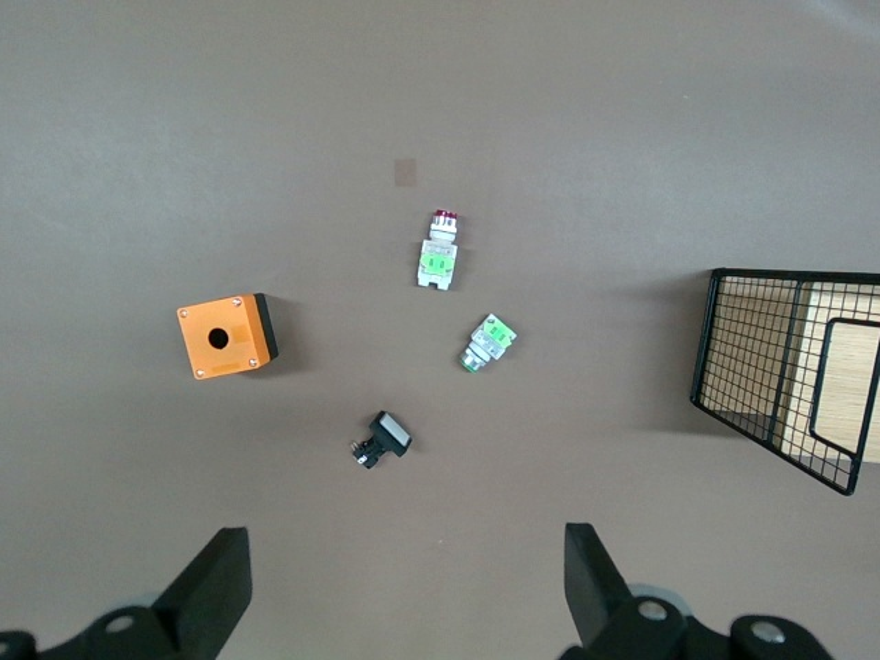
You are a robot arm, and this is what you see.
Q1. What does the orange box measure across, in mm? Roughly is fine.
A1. Around 88 mm

